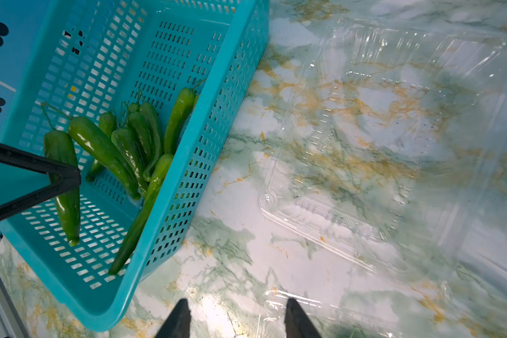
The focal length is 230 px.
With the basket at (153, 36) as the goal, is the required motion of the container at (394, 127) to the left or to the right in the image?
left
If the robot picked up the small green pepper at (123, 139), which horizontal direction would it need to carry it to reach the container at (394, 127)?
right
As seen in the frame, should the container at (394, 127) be carried up or down to reach the basket at (153, 36)?
up
If the small green pepper were slid to the basket at (153, 36), which way would it move in the image, down or up?
up
Imagine the robot picked up the basket at (153, 36) and placed it at the container at (394, 127). Would it have moved the object closer to the camera or farther from the camera?
closer
